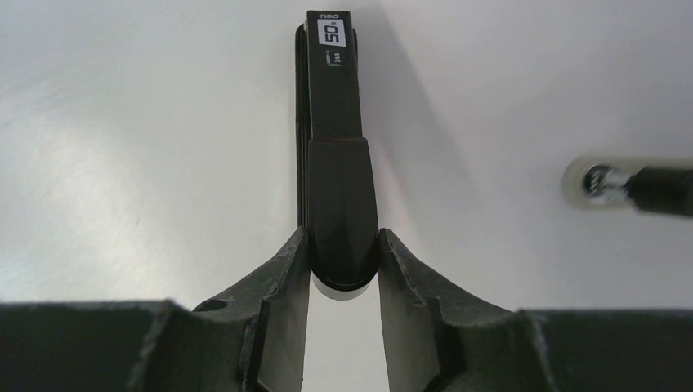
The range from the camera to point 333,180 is 14.7 cm.
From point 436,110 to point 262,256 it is 14.8 cm.
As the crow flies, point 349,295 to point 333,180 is 4.7 cm.
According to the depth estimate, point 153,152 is 21.4 cm from the camera.
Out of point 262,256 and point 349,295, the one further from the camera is point 262,256.
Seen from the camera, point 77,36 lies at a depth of 20.3 cm.
